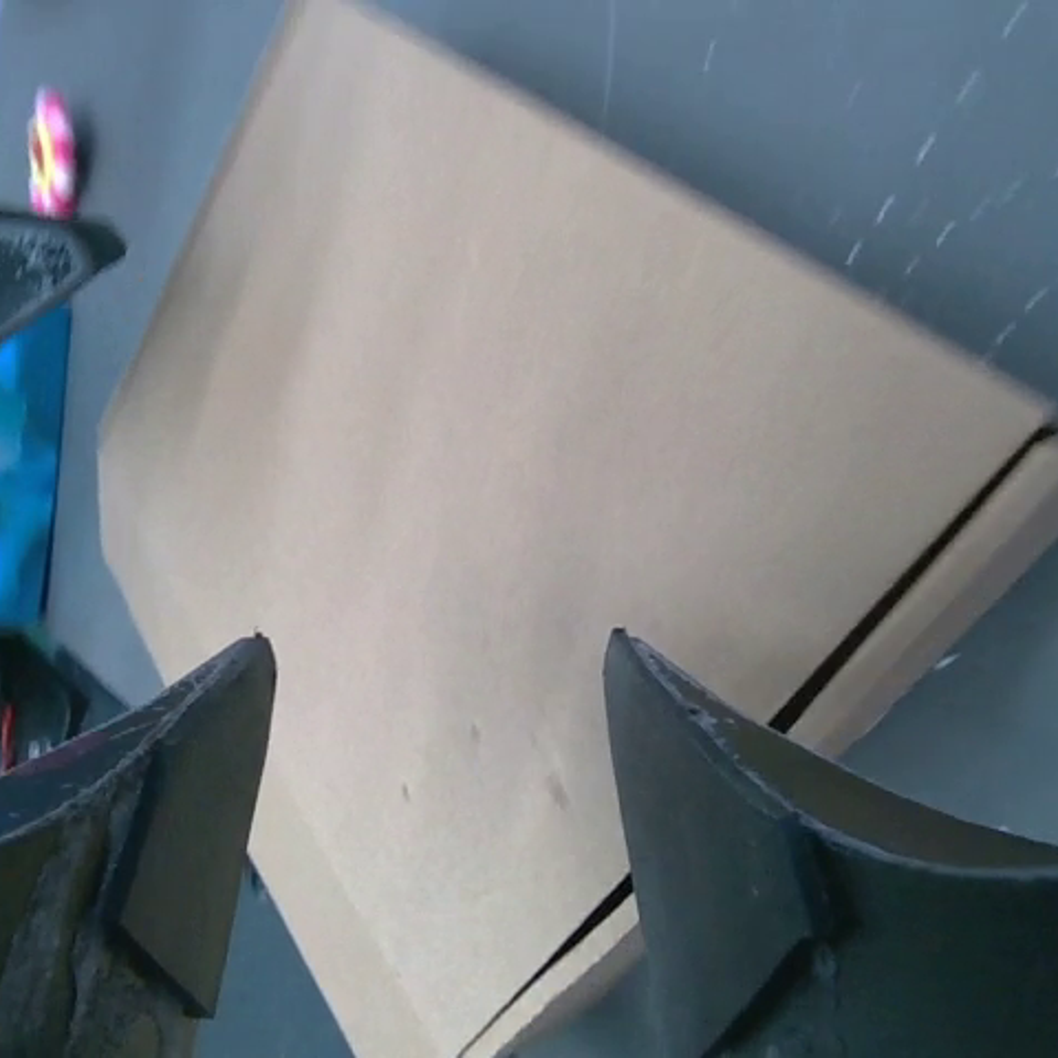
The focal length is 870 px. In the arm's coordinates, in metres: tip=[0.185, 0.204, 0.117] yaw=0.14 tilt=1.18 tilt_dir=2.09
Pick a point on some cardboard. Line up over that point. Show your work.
Cardboard: pixel (472, 402)
Going straight down, the gripper lands at: (577, 657)
Gap right in the image ≈ -0.027 m
Gap up in the image ≈ 0.060 m
Image right, in the arm's axes = (cos(yaw), sin(yaw)) = (cos(0.14), sin(0.14)) = (0.990, 0.140)
Image up, in the arm's axes = (-sin(yaw), cos(yaw)) = (-0.140, 0.990)
Move = gap right * image right + gap up * image up = -0.027 * (0.990, 0.140) + 0.060 * (-0.140, 0.990) = (-0.035, 0.056) m
Target = tip + move = (0.185, 0.204) + (-0.035, 0.056) = (0.150, 0.260) m
Distance to move = sqrt((-0.035)^2 + 0.056^2) = 0.066 m
Lined up before the move (within 0.02 m)? 0.066 >= 0.02, so no
